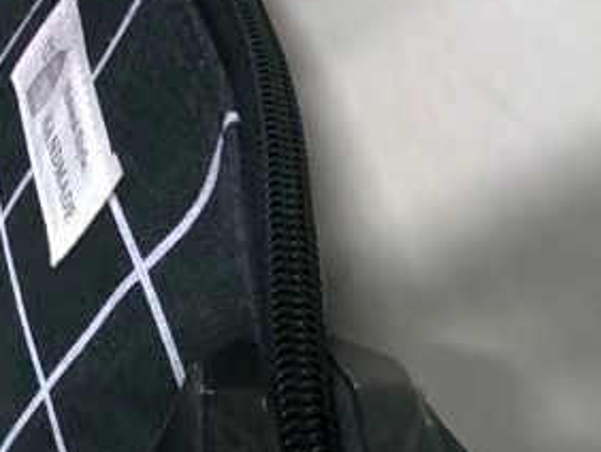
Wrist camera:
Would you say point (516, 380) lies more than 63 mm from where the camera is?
Yep.
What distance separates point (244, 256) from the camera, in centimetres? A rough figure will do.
11 cm.
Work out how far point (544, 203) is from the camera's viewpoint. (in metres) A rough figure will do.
I'd estimate 0.10 m.
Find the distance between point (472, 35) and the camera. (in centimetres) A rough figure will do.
The camera is 11 cm from point (472, 35).
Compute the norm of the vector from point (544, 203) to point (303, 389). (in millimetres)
Best guess: 34 mm.
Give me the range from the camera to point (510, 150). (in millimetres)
I'd estimate 102 mm.
